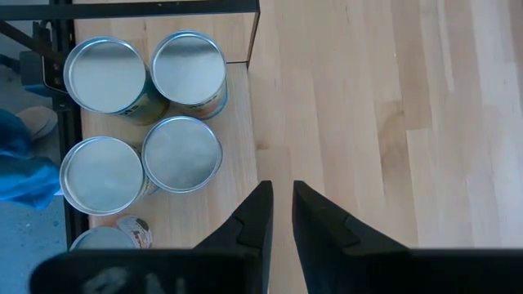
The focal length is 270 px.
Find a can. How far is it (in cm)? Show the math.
Position in the image: (188, 64)
Edges: (152, 75), (225, 75)
Size in the image = 225 − 152 = 73 px
Real size ≈ 6.6 cm
Distance from the camera = focal length × real size / size in the image = 270 × 6.6 / 73 = 24.4 cm
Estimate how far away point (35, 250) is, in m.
1.07
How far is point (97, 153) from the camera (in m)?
0.23
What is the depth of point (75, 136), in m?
0.35
